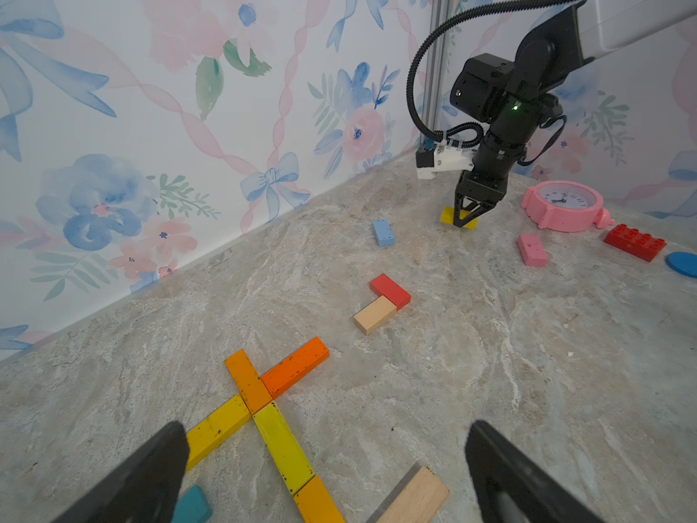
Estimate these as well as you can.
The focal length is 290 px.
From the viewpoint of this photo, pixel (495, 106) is 17.1in away.
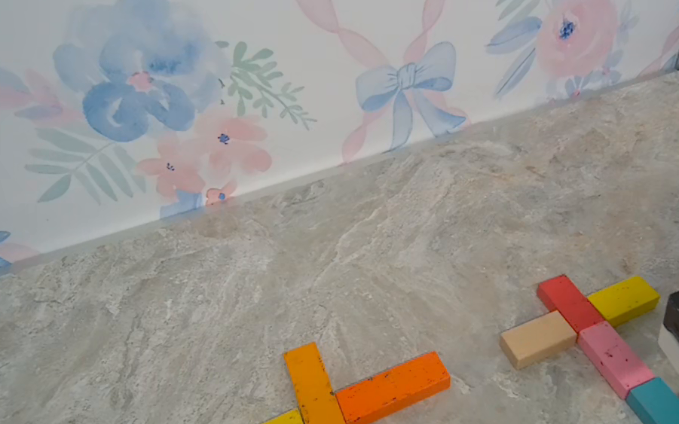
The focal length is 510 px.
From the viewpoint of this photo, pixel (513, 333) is 16.3in away.
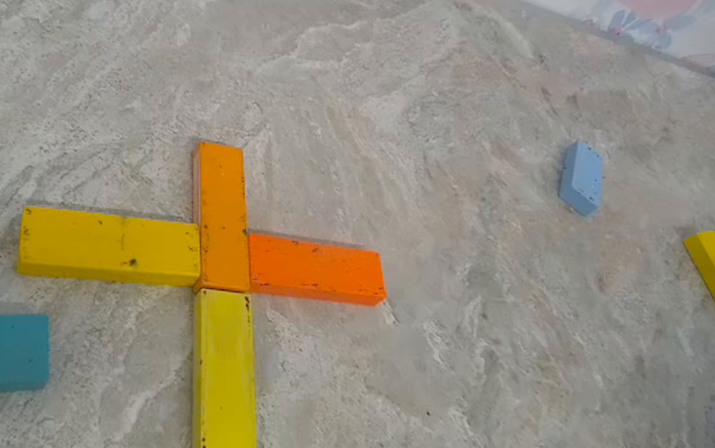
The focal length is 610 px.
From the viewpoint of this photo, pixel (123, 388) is 11.1in away.
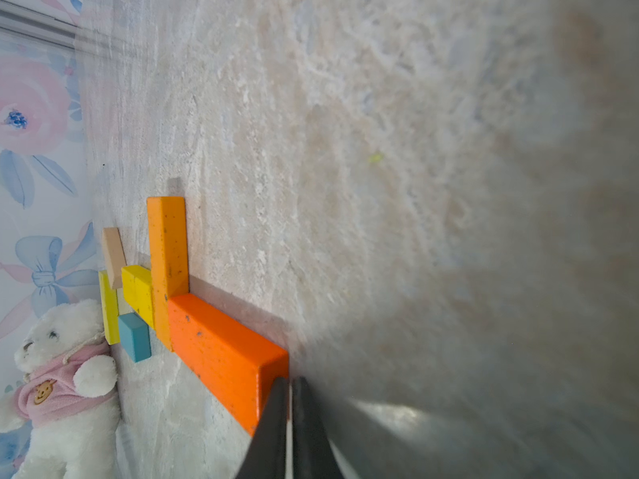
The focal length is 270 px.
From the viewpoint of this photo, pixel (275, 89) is 3.7in away.
